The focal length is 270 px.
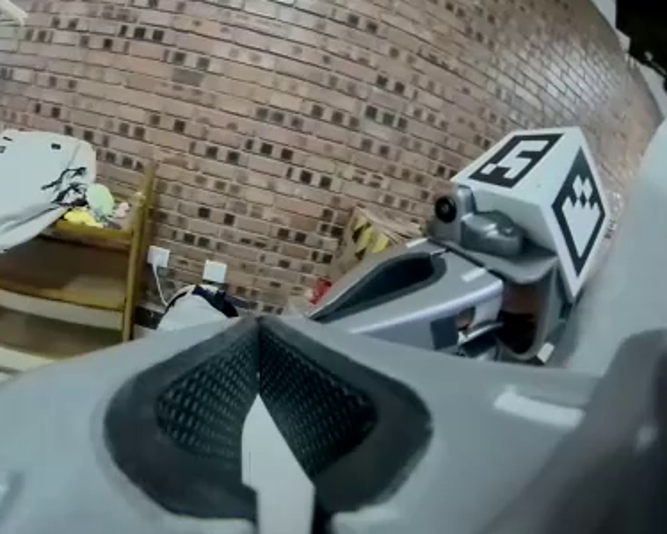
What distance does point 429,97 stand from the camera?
0.929 meters

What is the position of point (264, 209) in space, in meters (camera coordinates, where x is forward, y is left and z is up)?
(0.966, 0.256, 0.212)

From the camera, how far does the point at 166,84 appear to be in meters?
0.640

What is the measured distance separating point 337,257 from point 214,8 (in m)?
1.049

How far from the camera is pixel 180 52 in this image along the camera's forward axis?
1.966 feet

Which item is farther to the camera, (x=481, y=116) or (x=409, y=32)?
(x=481, y=116)

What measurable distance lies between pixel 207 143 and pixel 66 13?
0.797 meters

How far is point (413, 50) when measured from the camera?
82.2 centimetres

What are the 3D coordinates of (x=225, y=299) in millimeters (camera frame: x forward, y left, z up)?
(904, 369, -128)

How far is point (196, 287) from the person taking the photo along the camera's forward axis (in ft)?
2.749

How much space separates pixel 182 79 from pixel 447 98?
103.6 cm

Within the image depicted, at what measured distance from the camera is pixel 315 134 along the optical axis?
0.879 metres

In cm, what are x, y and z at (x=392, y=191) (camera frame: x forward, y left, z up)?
(107.5, -24.5, 29.4)

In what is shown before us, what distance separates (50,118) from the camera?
539mm

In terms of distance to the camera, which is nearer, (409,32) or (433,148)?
(409,32)

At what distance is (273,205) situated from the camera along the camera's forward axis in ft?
3.178

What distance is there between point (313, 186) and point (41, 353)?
1.221 metres

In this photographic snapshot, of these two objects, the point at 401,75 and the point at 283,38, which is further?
the point at 401,75

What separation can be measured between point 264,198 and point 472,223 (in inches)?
34.75

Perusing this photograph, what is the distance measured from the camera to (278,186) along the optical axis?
0.936 metres

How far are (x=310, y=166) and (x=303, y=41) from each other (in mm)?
453
